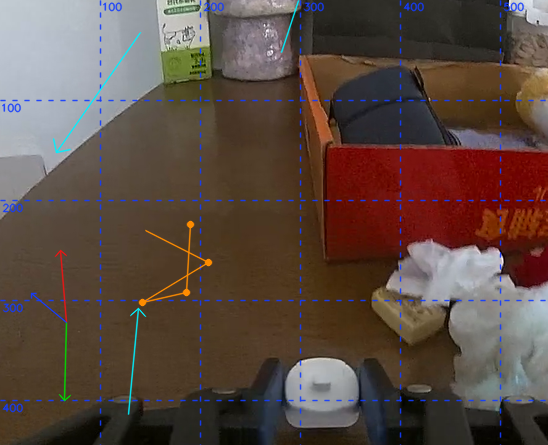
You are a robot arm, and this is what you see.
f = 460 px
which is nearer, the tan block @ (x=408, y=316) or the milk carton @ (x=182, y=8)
tan block
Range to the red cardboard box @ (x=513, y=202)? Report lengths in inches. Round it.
9
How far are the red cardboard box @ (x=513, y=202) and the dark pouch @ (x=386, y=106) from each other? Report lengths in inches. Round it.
4
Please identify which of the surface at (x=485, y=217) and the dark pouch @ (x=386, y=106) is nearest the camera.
surface at (x=485, y=217)
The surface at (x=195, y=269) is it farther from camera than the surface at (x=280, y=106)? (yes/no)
No
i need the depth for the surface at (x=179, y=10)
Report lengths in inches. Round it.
23
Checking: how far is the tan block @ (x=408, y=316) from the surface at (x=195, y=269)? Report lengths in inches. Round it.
5
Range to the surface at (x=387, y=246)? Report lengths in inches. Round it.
10
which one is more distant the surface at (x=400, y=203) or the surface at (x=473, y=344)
surface at (x=400, y=203)
